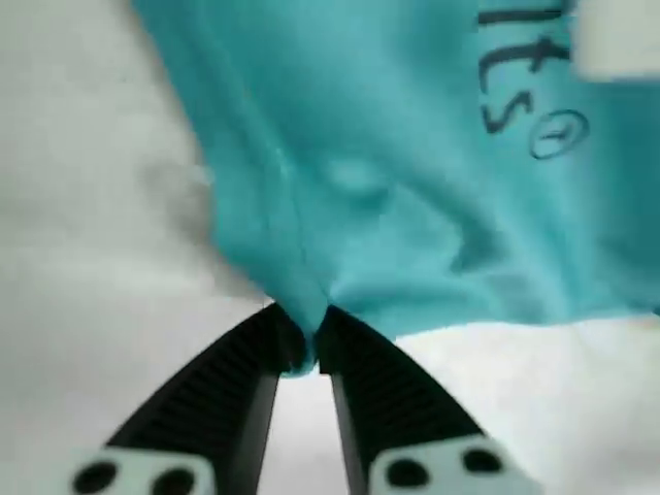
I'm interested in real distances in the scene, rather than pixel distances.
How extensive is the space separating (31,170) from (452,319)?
11.8 centimetres

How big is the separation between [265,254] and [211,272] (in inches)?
0.85

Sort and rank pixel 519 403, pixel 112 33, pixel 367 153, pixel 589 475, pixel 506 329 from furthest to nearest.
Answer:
pixel 589 475
pixel 519 403
pixel 506 329
pixel 367 153
pixel 112 33

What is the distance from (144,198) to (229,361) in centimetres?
4.5

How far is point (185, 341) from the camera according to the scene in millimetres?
151

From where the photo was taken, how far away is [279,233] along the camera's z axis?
0.387 ft

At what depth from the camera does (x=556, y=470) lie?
0.801 ft

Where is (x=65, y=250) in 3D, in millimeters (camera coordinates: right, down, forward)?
(-68, 1, 121)

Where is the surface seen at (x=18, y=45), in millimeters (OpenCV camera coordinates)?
(-59, -38, 88)

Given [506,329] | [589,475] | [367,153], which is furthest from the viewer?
[589,475]

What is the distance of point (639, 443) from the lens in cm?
23.6

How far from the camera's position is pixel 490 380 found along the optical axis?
18.2 centimetres

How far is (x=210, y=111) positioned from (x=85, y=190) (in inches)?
1.46

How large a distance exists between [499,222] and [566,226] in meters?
0.022

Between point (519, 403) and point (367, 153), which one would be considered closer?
point (367, 153)

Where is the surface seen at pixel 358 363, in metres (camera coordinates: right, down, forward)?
(0.007, 0.026, 0.104)

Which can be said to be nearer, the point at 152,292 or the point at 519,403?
the point at 152,292

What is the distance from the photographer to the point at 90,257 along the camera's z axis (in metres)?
0.124

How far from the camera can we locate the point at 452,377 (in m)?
0.178

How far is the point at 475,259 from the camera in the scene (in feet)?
0.430

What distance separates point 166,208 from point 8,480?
0.166 m

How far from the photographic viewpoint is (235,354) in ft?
0.347

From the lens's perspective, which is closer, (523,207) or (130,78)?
(130,78)
